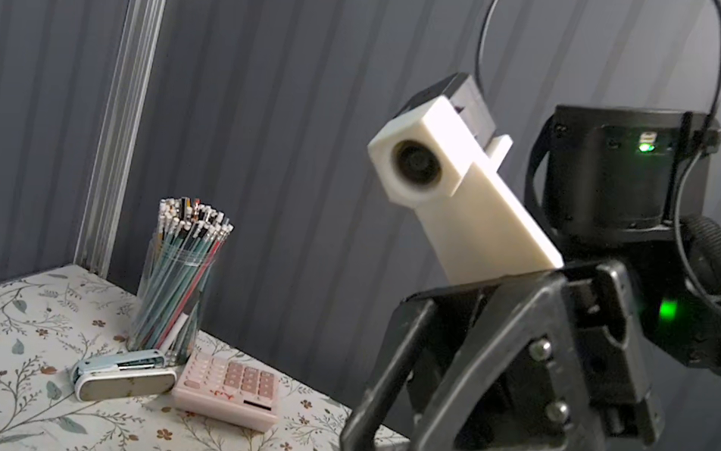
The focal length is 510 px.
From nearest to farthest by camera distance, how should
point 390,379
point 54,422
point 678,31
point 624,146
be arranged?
point 390,379 < point 624,146 < point 54,422 < point 678,31

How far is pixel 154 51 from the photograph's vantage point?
30.03 inches

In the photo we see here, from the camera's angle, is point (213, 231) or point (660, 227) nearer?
point (660, 227)

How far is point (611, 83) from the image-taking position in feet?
2.030

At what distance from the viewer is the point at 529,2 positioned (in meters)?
0.630

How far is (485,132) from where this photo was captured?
212 millimetres

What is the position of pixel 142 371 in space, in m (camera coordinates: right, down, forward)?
(-0.247, 0.154, 0.560)

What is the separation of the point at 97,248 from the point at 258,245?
28.5 cm

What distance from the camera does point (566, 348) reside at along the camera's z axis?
18.5cm

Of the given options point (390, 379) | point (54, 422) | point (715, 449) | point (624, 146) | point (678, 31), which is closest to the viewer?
point (390, 379)

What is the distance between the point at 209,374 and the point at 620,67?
596mm

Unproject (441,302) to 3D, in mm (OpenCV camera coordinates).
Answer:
(34, 31, 219)

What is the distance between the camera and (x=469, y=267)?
8.85 inches

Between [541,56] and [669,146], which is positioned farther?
[541,56]

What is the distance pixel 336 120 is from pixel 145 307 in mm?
337

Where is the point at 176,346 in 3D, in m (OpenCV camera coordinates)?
(-0.235, 0.145, 0.633)

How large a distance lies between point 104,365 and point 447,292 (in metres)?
0.467

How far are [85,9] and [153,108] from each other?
0.502ft

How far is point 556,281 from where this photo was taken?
0.615 feet

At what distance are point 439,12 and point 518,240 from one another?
51.6 centimetres

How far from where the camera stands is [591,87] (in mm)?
624

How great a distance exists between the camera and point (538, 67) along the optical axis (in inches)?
25.01

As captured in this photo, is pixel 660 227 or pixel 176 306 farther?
pixel 176 306
